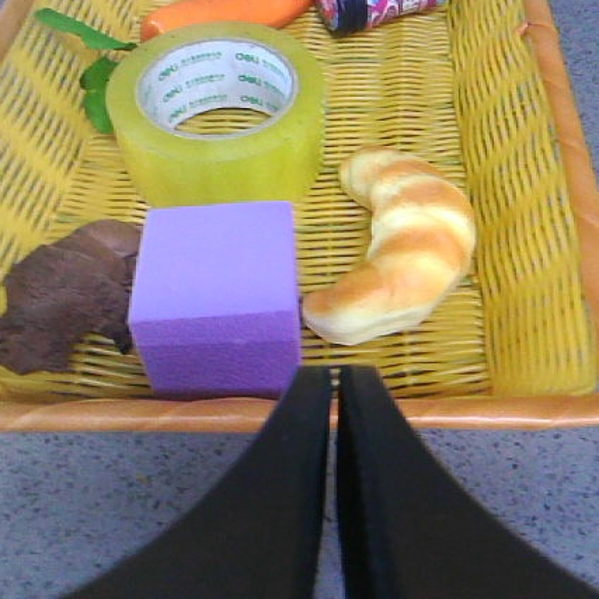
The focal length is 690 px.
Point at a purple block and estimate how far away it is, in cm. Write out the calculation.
Position in the image: (215, 321)
Endpoints: (131, 303), (298, 298)
Apparent span = sqrt((298 - 131)^2 + (303 - 298)^2) = 167 px
Physical span: about 6.0 cm
Distance from the camera = focal length * physical span / apparent span = 690 * 6.0 / 167 = 24.8 cm
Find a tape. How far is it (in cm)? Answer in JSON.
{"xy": [199, 69], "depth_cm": 38.1}
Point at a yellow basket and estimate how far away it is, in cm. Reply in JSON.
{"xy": [460, 83], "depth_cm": 40.9}
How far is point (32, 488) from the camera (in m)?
0.28
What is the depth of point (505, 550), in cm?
6.5
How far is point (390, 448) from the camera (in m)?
0.09
